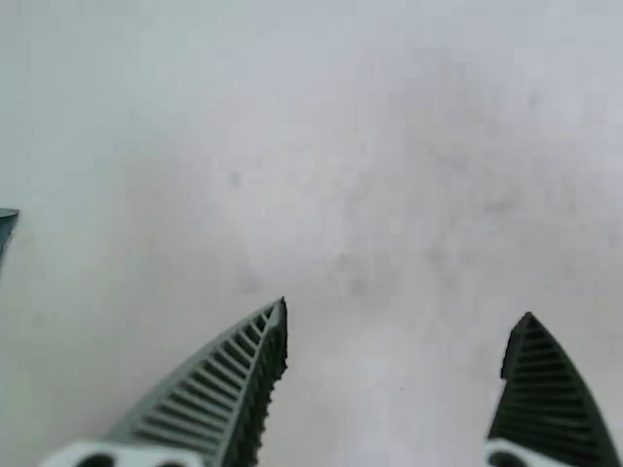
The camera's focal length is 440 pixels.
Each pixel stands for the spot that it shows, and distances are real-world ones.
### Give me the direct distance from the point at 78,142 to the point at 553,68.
approximately 8.0 in

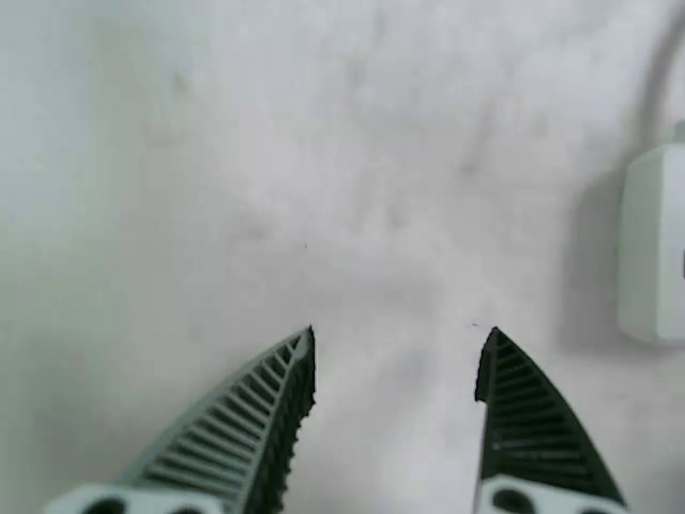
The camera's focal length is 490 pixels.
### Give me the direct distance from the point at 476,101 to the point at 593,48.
approximately 1.2 in

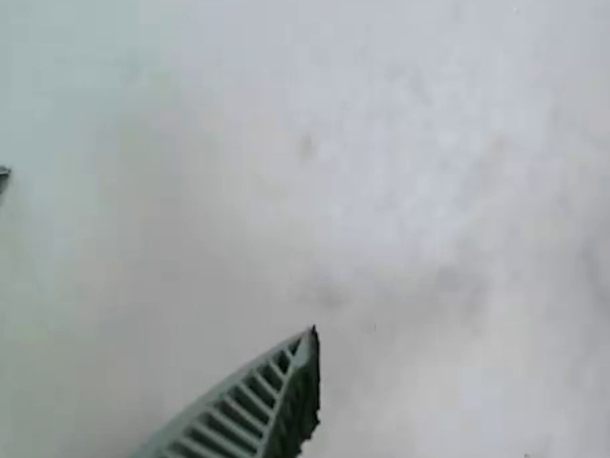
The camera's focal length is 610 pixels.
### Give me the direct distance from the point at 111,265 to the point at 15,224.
approximately 1.4 in

